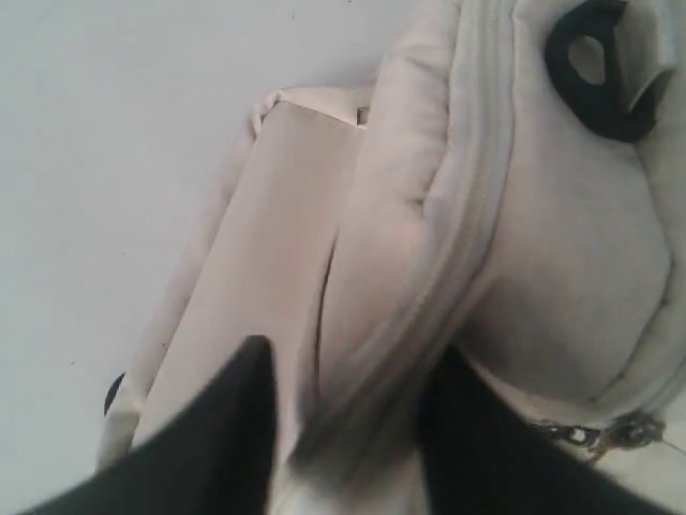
The distance between the lens and the spot at column 229, row 19 is 34.3 cm.
Looking through the camera, the spot at column 294, row 33 is about 35.6 cm away.
Seen from the camera, the spot at column 250, row 90 lies at a depth of 32.9 cm.
From the viewpoint of this photo, the spot at column 75, row 148 is 29.0 cm away.
Between the spot at column 145, row 312 and the spot at column 302, row 40, the distance is 20.5 cm.
The spot at column 144, row 46 and the spot at column 250, row 90 are 6.8 cm apart.
